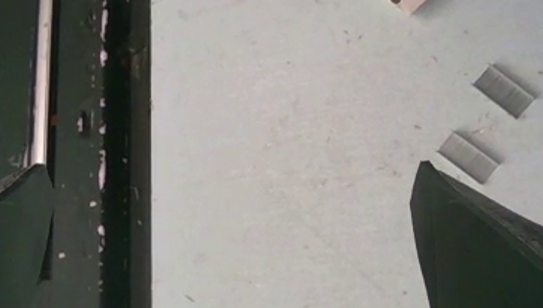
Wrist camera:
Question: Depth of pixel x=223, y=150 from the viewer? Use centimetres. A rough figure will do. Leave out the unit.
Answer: 37

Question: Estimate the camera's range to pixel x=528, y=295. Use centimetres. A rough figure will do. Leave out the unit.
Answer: 9

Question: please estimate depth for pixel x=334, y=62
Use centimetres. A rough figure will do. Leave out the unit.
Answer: 35

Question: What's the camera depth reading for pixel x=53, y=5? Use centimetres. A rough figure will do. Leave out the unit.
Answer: 44

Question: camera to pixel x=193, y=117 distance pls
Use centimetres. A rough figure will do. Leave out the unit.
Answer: 38

